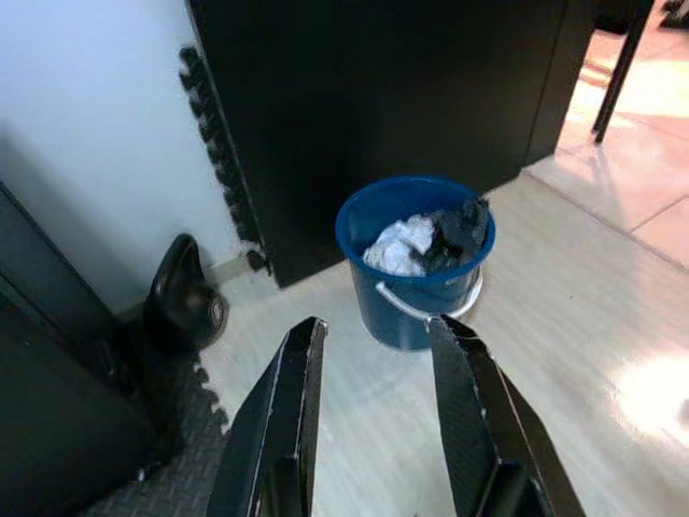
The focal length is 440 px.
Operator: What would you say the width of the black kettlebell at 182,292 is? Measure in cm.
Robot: To fit around the black kettlebell at 182,292, the fingers should spread 16.0 centimeters.
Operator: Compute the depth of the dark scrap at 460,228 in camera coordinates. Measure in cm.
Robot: The range from the camera to the dark scrap at 460,228 is 87.3 centimeters.
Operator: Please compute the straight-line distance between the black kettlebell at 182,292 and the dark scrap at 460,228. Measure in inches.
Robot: The straight-line distance between the black kettlebell at 182,292 and the dark scrap at 460,228 is 22.8 inches.
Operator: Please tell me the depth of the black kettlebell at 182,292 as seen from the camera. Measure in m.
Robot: Along the camera's viewing axis, the black kettlebell at 182,292 is 0.914 meters out.
